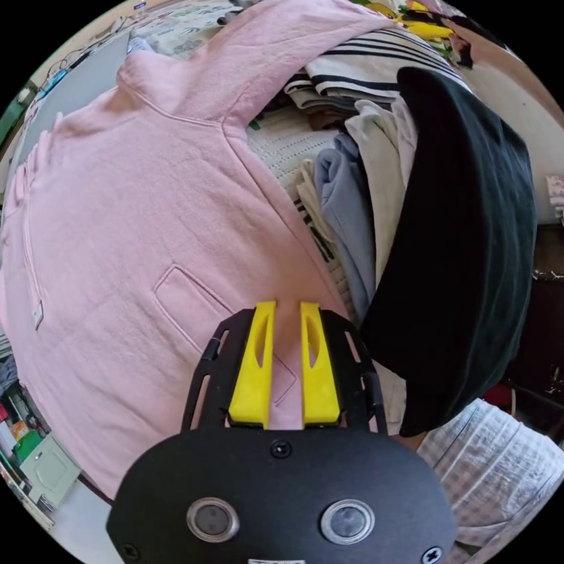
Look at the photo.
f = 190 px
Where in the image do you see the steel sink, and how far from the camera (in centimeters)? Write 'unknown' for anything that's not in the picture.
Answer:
unknown
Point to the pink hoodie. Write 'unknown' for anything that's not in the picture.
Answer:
(142, 240)
